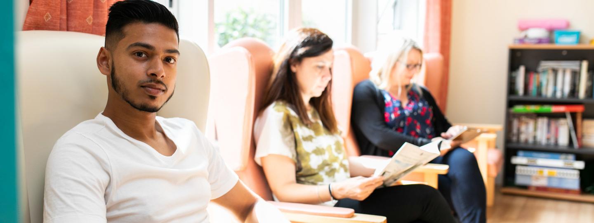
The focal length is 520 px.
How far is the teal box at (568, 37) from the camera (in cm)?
386.9
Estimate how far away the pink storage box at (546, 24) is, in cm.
398.2
